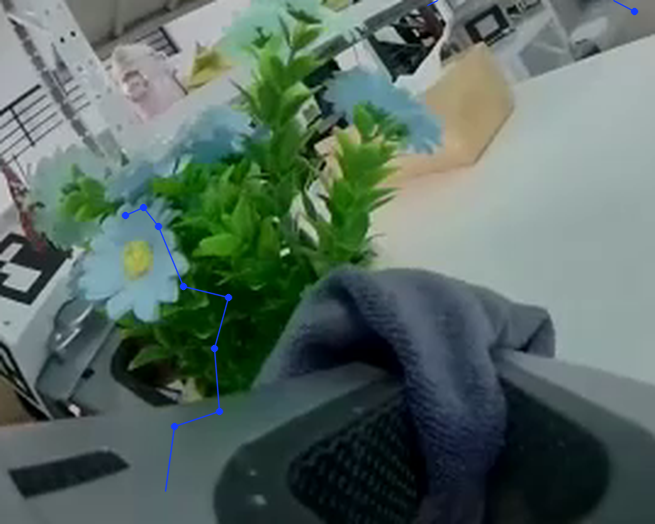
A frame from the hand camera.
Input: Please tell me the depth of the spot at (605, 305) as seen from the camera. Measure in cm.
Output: The distance from the camera to the spot at (605, 305) is 13.2 centimetres.
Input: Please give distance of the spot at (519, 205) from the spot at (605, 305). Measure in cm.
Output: In the real scene, the spot at (519, 205) and the spot at (605, 305) are separated by 11.3 centimetres, point to point.
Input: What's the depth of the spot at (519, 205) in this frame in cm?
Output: The image puts the spot at (519, 205) at a depth of 22.6 centimetres.
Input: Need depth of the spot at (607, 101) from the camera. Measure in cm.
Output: From where the picture was taken, the spot at (607, 101) is about 22.5 centimetres away.
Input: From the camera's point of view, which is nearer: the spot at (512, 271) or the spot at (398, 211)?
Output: Comparing the spot at (512, 271) and the spot at (398, 211), the smaller distance from the camera belongs to the spot at (512, 271).
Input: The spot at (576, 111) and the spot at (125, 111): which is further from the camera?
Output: Comparing the spot at (125, 111) and the spot at (576, 111), the more distant object is the spot at (125, 111).
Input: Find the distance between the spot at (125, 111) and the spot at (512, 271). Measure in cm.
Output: Going straight from the spot at (125, 111) to the spot at (512, 271) covers 65.6 centimetres.
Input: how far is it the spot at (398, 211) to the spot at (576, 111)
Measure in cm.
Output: The real-world distance between the spot at (398, 211) and the spot at (576, 111) is approximately 19.9 centimetres.
